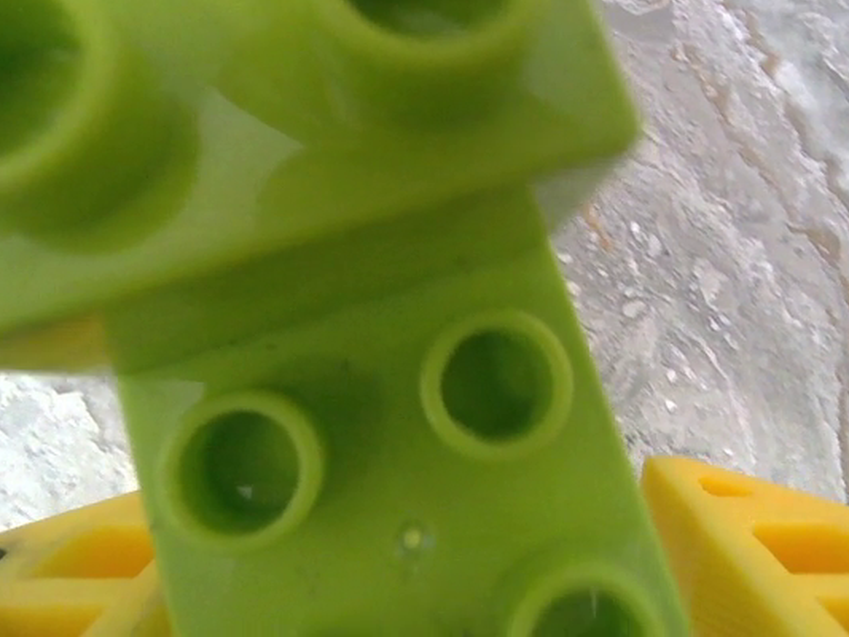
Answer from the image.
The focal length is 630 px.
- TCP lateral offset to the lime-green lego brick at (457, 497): Left by 0.1 centimeters
